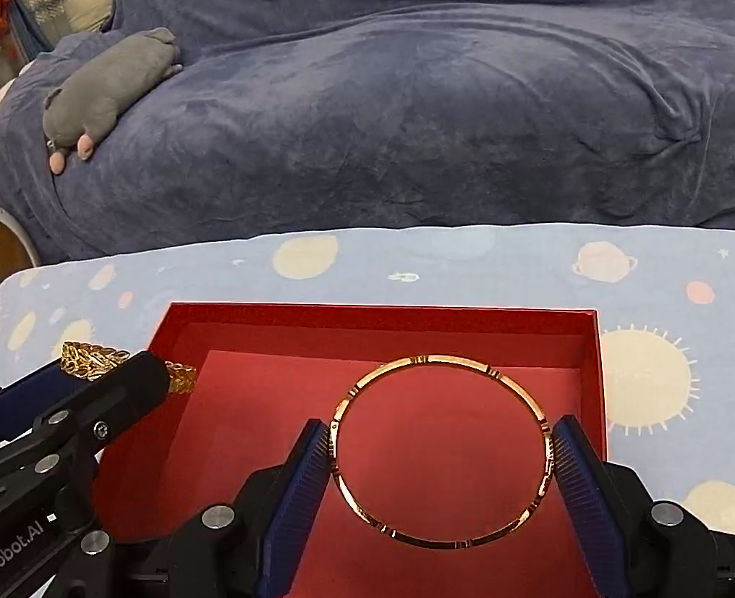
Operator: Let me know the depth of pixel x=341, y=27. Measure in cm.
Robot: about 90.3 cm
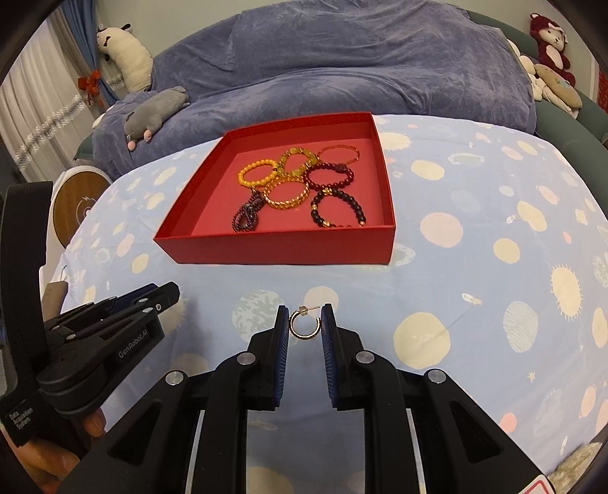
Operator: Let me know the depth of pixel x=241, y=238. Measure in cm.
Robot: about 19.6 cm
